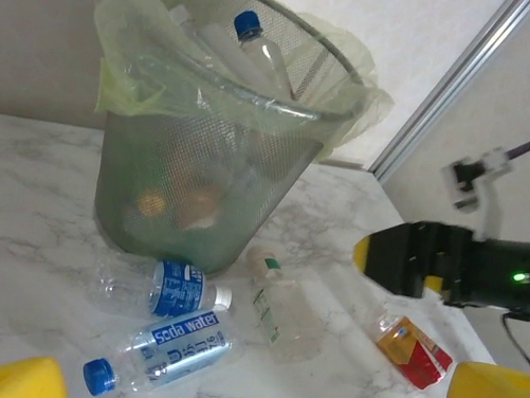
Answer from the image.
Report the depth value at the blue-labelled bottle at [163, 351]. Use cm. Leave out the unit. 40.4
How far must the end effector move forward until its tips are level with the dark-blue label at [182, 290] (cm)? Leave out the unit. 30.8
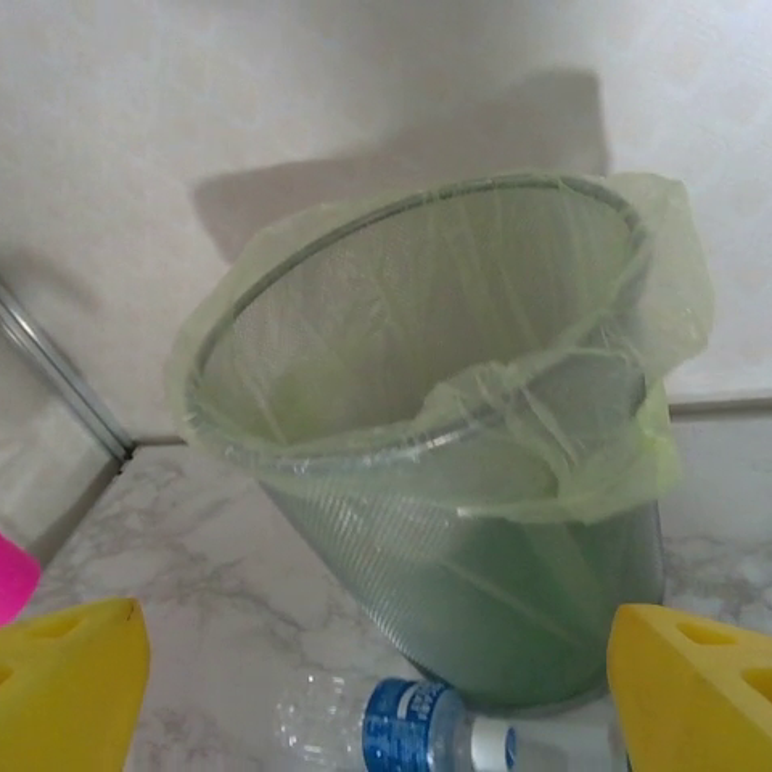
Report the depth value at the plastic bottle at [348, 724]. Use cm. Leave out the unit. 47.3
